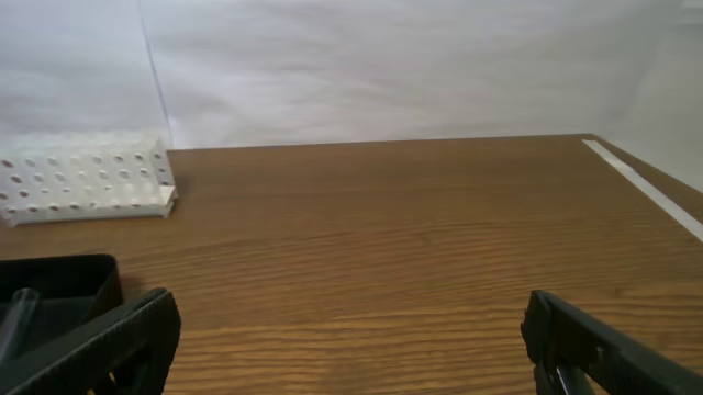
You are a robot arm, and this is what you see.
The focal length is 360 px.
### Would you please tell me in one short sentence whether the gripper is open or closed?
The gripper is open.

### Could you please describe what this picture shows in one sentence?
Two dark gripper fingers reach in over a brown wood-grain table that holds a white perforated rack and a black container with a clear, tube-like item in it, with a white sheet-like backdrop behind.

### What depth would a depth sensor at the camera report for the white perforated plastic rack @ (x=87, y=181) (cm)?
~41.3 cm

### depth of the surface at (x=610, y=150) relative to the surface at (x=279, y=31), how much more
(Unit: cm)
~9.8 cm

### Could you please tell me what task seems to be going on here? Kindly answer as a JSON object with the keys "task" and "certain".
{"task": "possibly moving a clear, tube-like item between a black container and a white perforated rack", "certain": false}

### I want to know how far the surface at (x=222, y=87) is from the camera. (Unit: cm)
~56.3 cm

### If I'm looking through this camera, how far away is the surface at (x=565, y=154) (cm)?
~61.6 cm

